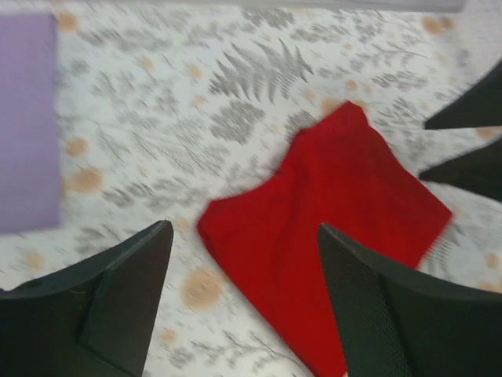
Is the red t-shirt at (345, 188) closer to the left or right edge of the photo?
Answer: Right
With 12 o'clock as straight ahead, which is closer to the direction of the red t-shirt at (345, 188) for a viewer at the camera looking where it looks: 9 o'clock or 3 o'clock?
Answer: 3 o'clock
